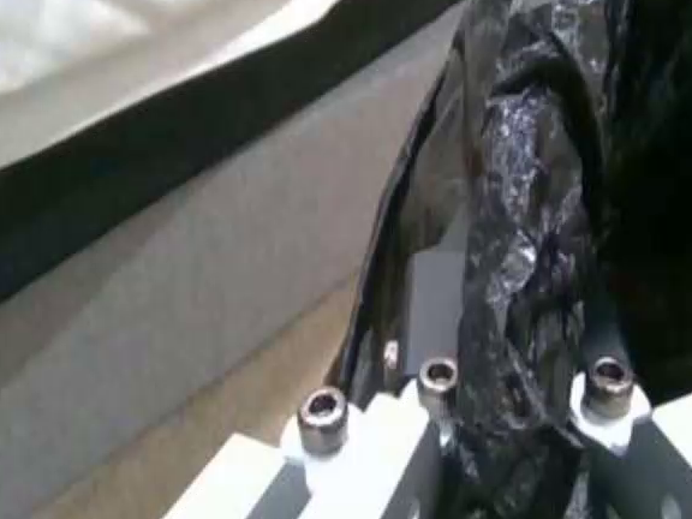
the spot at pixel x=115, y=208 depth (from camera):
41.6 cm
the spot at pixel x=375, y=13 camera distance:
55.3 cm
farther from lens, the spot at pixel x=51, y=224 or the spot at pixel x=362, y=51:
The spot at pixel x=362, y=51
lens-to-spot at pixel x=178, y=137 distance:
42.6 cm
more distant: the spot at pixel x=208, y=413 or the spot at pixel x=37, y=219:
The spot at pixel x=208, y=413
